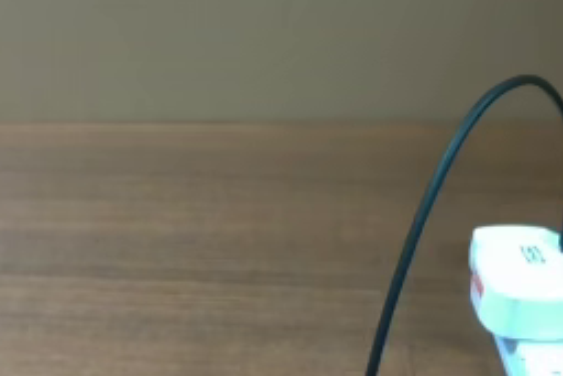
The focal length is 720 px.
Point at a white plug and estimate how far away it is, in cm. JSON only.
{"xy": [550, 295], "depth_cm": 31.9}
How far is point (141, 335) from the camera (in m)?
0.381
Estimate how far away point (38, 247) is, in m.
0.463
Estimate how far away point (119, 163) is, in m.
0.570
